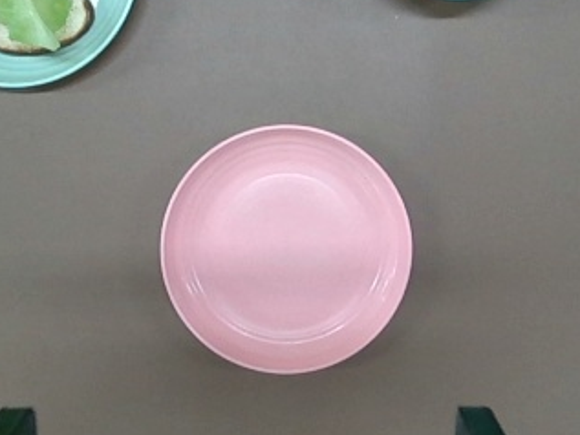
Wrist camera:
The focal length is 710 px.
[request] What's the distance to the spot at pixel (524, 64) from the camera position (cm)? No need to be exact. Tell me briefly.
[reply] Somewhere near 56 centimetres.
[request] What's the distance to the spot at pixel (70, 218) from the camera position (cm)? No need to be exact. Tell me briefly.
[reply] Somewhere near 58 centimetres.
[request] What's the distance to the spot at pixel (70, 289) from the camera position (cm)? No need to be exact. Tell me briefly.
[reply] Somewhere near 59 centimetres.
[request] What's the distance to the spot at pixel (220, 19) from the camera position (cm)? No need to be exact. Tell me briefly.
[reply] Somewhere near 56 centimetres.
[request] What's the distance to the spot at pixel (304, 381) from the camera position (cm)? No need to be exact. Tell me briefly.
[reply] Somewhere near 60 centimetres.
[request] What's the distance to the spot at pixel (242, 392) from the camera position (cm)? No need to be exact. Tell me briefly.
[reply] Somewhere near 60 centimetres.
